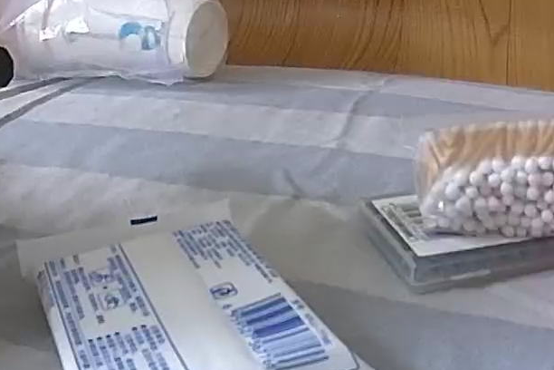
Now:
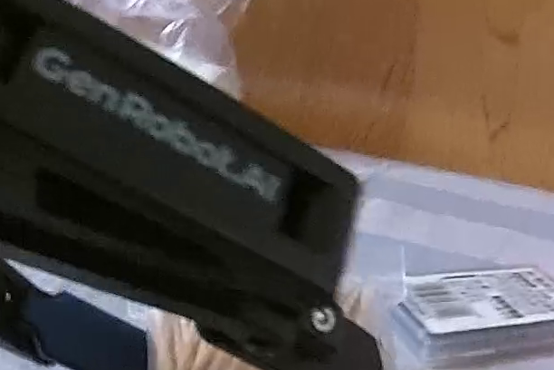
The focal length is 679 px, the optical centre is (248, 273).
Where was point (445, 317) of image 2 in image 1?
[436, 238]
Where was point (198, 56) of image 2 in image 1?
out of view
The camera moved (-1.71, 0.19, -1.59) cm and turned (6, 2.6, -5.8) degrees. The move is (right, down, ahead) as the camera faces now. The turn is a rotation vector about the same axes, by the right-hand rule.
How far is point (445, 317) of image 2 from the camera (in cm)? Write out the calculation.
Same point in image 1: (436, 238)
Lens distortion: too large to triangulate
Depth by eye: about 24.7 cm
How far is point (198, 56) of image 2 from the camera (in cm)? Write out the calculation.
Same point in image 1: out of view, so can't triangulate
Depth by eye: about 47.4 cm
